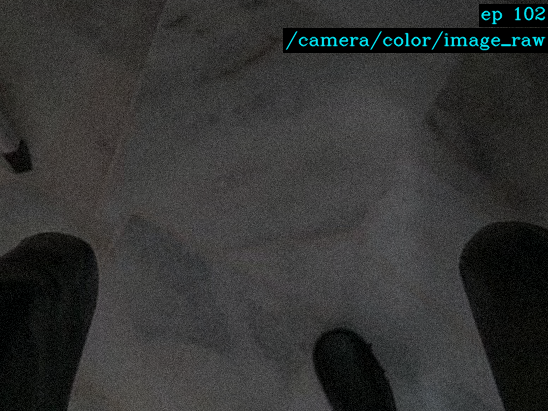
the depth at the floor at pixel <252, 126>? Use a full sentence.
The floor at pixel <252, 126> appears at a camera distance of 67.8 centimeters.
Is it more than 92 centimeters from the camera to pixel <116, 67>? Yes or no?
No.
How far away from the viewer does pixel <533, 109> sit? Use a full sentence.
Pixel <533, 109> has a depth from the camera of 67.6 centimeters.
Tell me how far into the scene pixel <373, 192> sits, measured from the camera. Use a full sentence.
Relative to the camera, pixel <373, 192> sits at a depth of 66.9 centimeters.
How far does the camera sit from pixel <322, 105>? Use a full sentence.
The camera is separated from pixel <322, 105> by 67.9 centimeters.
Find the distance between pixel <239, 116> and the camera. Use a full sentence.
The image puts pixel <239, 116> at a depth of 67.9 centimeters.
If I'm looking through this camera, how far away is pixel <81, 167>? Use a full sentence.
In camera coordinates, pixel <81, 167> has a depth of 67.5 centimeters.
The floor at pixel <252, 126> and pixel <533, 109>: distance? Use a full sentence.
A straight line from the floor at pixel <252, 126> to pixel <533, 109> would be 32.1 centimeters long.
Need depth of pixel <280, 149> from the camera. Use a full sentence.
The camera sees pixel <280, 149> at a depth of 67.5 centimeters.
